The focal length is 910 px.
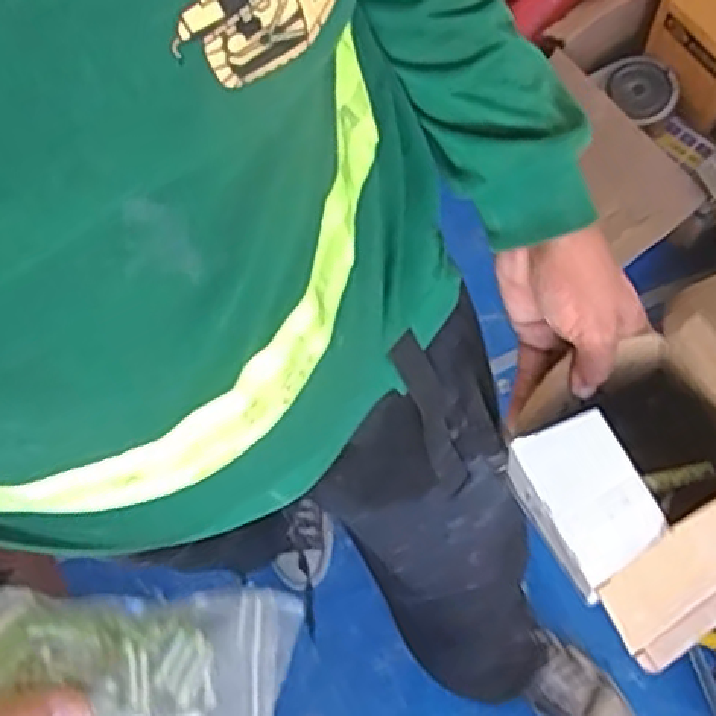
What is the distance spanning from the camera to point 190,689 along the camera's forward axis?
40.9cm

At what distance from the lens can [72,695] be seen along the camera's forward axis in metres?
0.381

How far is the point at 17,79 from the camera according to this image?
0.771 ft

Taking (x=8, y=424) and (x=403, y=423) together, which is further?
(x=403, y=423)

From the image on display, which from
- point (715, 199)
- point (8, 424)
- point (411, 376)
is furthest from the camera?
point (715, 199)

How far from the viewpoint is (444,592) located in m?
0.770

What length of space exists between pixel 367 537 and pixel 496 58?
0.400 m

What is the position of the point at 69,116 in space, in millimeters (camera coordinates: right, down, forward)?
(-74, -62, 247)

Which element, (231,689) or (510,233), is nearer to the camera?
(231,689)

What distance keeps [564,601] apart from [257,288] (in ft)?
3.441

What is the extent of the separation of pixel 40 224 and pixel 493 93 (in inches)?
12.22

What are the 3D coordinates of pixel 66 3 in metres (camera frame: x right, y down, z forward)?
(-0.069, -0.084, 0.230)

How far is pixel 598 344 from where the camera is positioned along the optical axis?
55.1 centimetres

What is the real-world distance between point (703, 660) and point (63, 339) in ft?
3.850

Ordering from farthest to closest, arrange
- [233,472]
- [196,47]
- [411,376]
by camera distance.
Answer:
[411,376], [233,472], [196,47]

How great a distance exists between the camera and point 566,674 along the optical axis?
119.9 cm

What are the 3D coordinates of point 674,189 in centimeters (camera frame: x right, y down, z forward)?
(46.2, -24.6, 129.7)

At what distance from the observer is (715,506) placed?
0.519 metres

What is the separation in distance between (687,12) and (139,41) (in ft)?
4.107

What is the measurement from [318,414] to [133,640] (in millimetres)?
169

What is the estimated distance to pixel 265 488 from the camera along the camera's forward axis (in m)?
0.547

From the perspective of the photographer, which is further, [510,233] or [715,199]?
[715,199]

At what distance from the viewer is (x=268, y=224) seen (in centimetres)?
33.4
